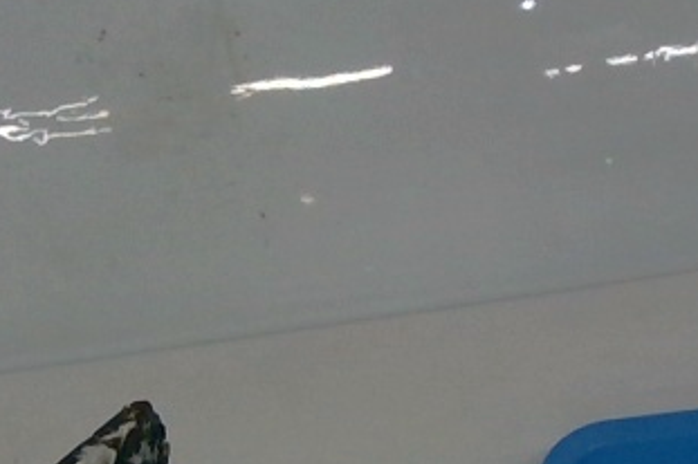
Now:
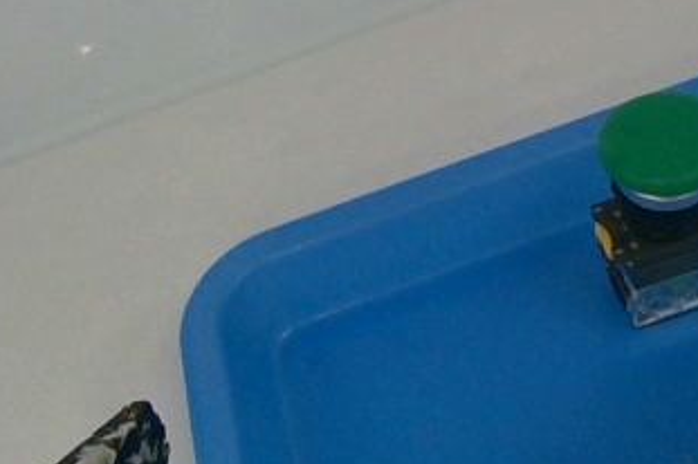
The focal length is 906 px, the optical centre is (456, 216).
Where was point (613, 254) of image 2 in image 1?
out of view
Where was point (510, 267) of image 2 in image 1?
out of view
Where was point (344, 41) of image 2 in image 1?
[664, 282]
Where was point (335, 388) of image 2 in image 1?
out of view
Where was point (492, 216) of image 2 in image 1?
out of view
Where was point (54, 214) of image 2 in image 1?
[421, 368]
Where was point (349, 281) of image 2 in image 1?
out of view
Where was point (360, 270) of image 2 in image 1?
out of view
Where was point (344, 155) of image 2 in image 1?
[660, 374]
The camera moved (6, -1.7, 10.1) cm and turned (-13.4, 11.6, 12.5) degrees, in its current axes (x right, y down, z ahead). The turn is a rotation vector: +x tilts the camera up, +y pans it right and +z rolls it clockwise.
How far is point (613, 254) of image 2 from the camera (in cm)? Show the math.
In image 1: out of view, so can't triangulate
Depth ≈ 27.3 cm
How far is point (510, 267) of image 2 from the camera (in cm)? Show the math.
In image 1: out of view, so can't triangulate
Depth ≈ 32.4 cm
